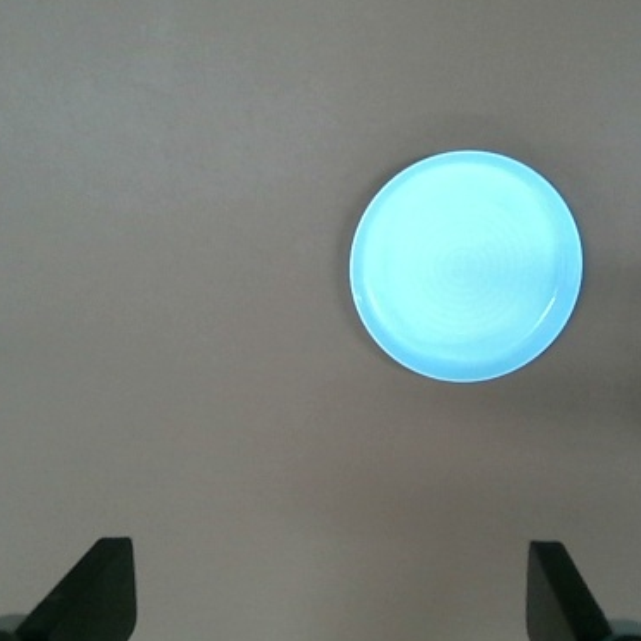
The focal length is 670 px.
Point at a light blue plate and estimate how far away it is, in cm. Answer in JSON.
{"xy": [467, 242], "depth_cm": 54.5}
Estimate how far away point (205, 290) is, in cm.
56.1
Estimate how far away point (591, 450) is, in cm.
58.2
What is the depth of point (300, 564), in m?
0.609
